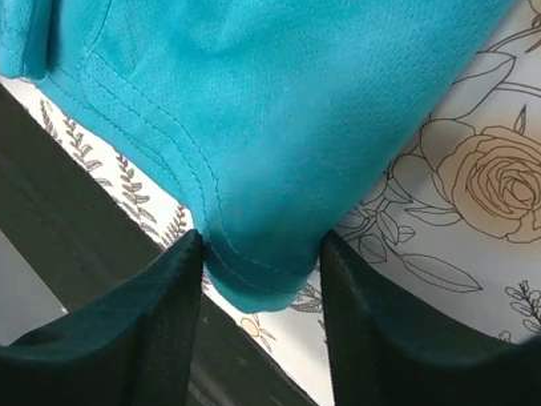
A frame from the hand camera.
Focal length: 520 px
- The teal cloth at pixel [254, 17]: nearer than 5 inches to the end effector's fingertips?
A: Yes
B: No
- A: Yes
